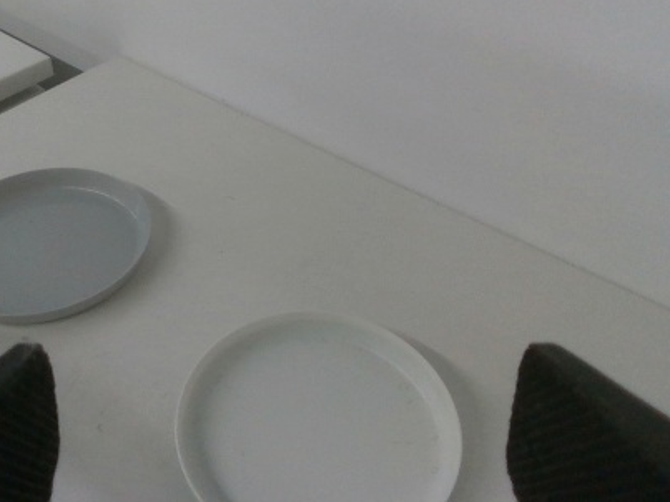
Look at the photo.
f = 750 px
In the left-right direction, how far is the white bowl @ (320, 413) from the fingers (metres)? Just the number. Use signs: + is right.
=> +0.045
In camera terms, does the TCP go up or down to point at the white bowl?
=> down
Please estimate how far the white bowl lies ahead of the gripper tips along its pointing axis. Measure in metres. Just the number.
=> 0.345
